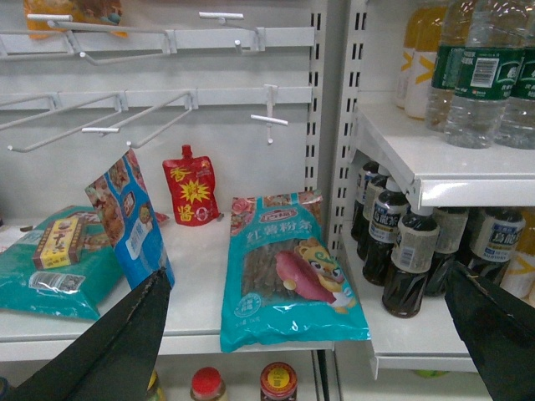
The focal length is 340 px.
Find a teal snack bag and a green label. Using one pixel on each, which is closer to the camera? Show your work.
Teal snack bag: at (68, 291), depth ≈ 47.7 cm
Green label: at (489, 70), depth ≈ 38.6 cm
Comparison: 38.6 < 47.7
Closer to the camera: green label
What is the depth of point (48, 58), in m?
0.59
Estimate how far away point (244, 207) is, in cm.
74.0
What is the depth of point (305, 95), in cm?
63.3
